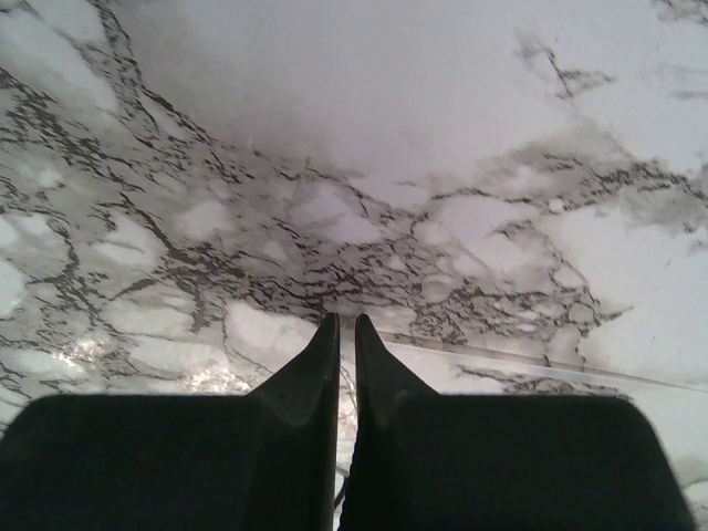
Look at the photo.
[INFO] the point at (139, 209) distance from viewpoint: 128 mm
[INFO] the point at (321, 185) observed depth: 135 mm
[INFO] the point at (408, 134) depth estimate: 134 mm
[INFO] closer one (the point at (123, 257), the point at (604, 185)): the point at (123, 257)
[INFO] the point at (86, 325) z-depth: 138 mm
